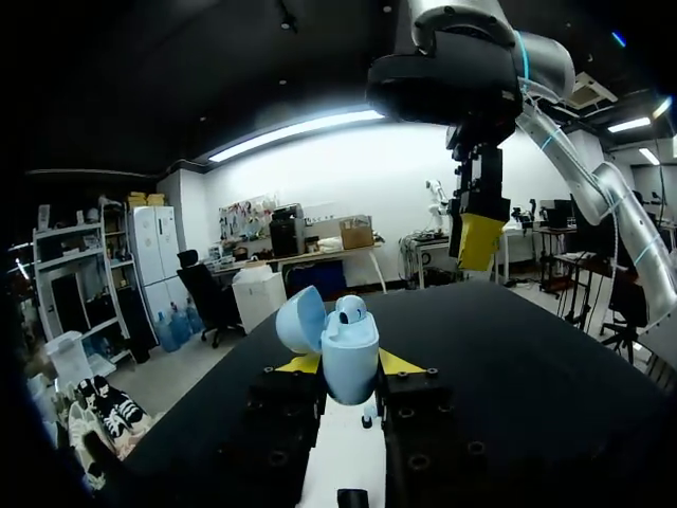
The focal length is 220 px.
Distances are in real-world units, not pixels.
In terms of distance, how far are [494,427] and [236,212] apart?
3.821 m

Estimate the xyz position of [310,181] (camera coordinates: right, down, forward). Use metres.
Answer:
(-0.625, -1.222, 3.006)

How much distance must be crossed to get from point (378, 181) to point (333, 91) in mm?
1461

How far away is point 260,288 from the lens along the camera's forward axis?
206.8 centimetres

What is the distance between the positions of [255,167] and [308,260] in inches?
73.85

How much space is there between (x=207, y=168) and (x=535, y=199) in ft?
18.335

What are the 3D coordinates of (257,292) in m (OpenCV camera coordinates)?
(-0.964, 0.260, 2.081)

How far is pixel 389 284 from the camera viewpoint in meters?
3.129

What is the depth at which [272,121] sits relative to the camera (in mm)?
2495

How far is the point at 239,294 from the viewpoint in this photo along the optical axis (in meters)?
2.097

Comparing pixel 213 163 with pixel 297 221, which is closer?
pixel 297 221

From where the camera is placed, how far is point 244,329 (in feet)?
7.556

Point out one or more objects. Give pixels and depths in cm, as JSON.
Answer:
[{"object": "pale blue earbud case", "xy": [349, 350], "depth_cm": 7.7}]

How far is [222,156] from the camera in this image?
8.825 ft

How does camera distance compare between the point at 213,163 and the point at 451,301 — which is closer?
the point at 451,301

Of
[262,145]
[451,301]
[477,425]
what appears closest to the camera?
[477,425]

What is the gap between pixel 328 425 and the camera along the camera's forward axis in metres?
0.203

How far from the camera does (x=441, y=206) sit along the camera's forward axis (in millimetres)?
2486
